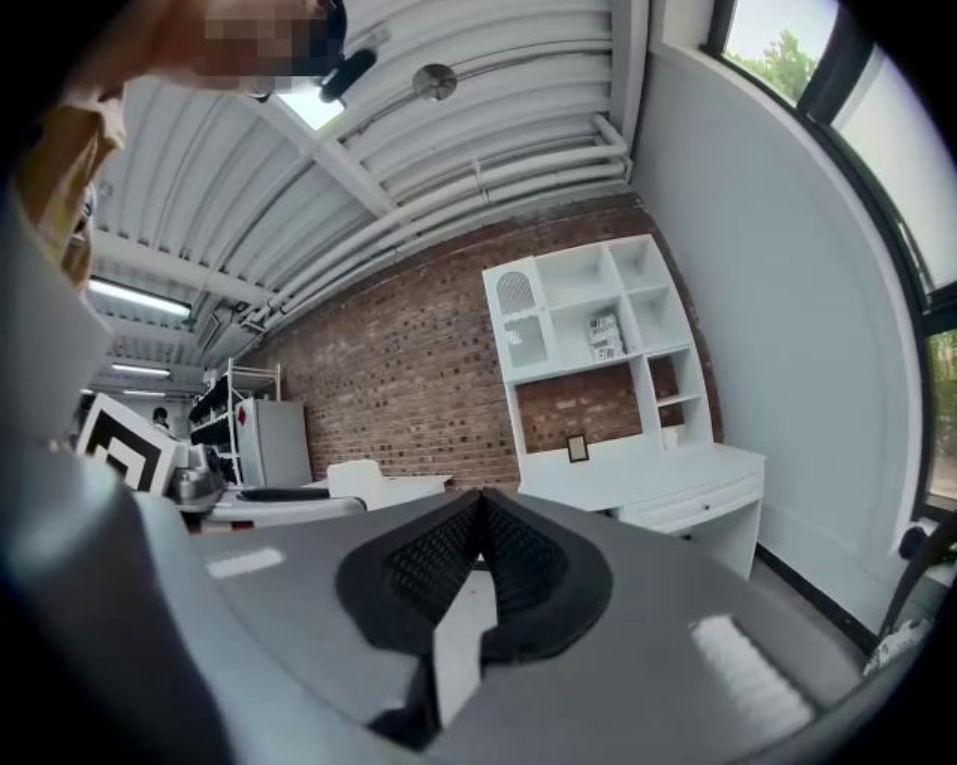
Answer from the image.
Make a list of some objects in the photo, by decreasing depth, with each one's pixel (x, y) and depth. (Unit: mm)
small picture frame: [577, 450]; 1155 mm
white desk with hutch: [672, 478]; 616 mm

